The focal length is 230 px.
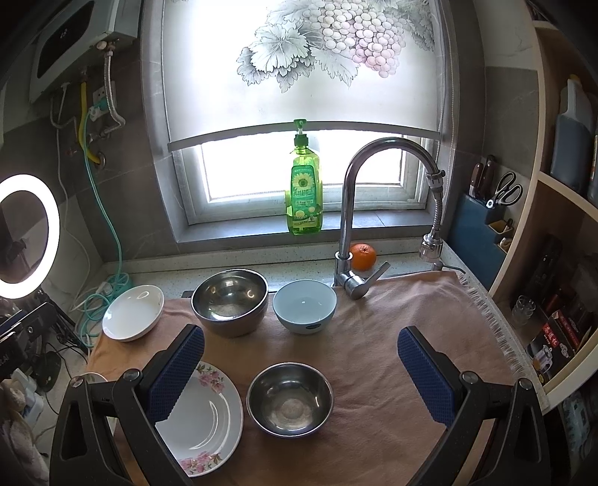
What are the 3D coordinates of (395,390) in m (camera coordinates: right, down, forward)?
(0.147, 0.203, 0.295)

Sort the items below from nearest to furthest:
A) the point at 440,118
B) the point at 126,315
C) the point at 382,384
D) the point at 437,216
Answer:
the point at 382,384 < the point at 437,216 < the point at 126,315 < the point at 440,118

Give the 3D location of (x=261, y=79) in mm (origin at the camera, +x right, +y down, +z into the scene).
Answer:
(-93, -436, 427)

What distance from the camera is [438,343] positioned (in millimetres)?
352

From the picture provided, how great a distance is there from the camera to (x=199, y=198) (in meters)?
0.648

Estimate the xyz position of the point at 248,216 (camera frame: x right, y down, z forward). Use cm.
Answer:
(-16.0, -13.3, 69.0)

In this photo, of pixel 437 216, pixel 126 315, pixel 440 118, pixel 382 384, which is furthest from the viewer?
pixel 440 118

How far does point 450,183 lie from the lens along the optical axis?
0.533 m

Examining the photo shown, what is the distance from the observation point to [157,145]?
1.491 feet

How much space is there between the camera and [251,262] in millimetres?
633

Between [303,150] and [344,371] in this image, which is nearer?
[344,371]

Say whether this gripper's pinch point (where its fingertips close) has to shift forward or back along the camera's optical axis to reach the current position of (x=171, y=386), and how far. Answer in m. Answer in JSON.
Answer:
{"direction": "back", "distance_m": 0.056}

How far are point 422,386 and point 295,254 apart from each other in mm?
556

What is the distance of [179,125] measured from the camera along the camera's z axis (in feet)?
1.531

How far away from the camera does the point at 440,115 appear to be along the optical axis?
47.7 cm

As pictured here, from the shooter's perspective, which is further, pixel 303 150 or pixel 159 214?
pixel 159 214

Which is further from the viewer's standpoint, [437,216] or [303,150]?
[303,150]

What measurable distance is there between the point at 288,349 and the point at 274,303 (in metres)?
0.084

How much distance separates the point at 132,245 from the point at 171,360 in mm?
703

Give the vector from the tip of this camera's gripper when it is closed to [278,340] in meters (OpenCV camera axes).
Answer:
(-0.041, 0.105, 0.262)

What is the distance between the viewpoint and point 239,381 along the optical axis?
1.067 feet

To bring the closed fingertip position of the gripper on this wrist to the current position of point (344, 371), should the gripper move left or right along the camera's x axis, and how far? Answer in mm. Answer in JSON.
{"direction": "right", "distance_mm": 68}

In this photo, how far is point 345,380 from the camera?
0.323m

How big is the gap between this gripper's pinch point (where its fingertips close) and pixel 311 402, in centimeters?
22.9

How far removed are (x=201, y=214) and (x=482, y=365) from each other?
0.825 metres

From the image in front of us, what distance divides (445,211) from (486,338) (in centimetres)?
39.6

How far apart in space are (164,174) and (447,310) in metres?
0.764
